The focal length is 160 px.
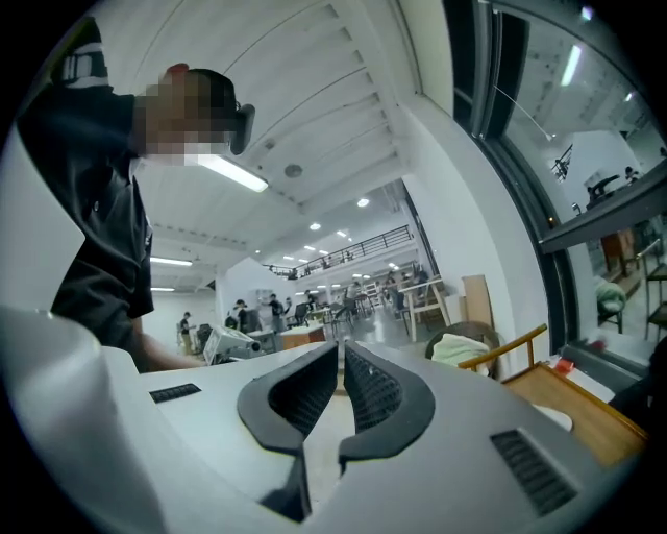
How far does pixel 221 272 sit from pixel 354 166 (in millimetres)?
4024

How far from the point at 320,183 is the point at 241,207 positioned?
134.3 cm

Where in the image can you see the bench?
(596,414)

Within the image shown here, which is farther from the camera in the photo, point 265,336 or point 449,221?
point 265,336

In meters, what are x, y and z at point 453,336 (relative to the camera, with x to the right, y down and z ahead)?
(0.870, 0.527, 0.971)

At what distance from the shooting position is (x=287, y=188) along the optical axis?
2183 millimetres

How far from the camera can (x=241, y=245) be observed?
3.348m

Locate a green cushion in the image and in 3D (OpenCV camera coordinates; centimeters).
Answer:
(464, 348), at (81.0, 53.0, 78.2)

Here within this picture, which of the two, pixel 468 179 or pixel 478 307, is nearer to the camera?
pixel 468 179

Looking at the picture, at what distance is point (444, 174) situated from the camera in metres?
0.969

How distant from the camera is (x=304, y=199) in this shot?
2558mm

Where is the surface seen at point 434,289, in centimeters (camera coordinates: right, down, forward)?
(120.7, 29.1, 179.4)

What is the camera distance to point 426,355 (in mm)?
1020

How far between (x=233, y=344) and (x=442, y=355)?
45.84 inches

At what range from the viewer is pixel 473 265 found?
1.030m

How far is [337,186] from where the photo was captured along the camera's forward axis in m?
2.379

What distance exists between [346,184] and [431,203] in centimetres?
130.5

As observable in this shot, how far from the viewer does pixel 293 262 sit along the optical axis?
4464mm

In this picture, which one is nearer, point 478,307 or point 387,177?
point 478,307
